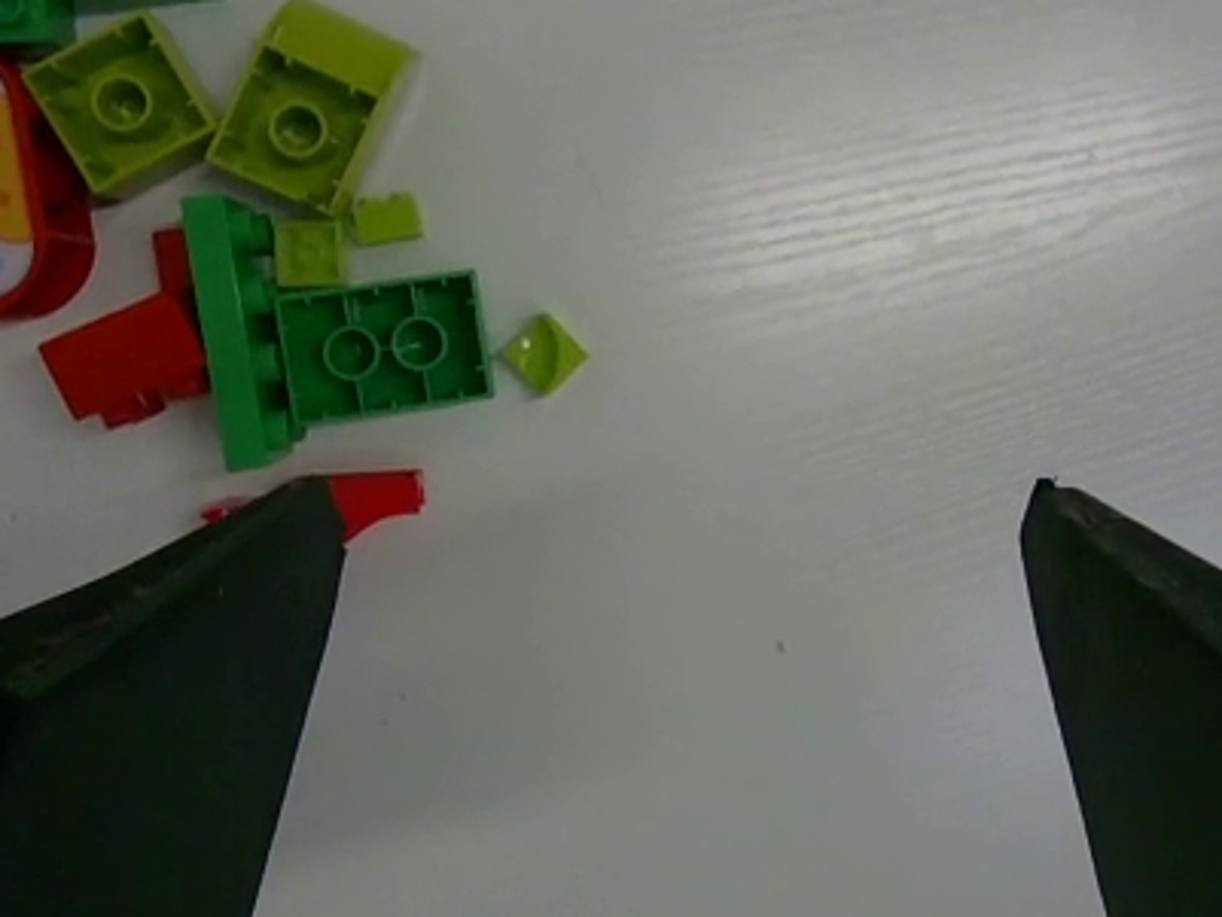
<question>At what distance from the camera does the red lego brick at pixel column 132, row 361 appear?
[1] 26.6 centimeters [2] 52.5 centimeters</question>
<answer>[1] 26.6 centimeters</answer>
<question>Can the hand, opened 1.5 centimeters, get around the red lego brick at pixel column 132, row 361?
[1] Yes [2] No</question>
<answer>[2] No</answer>
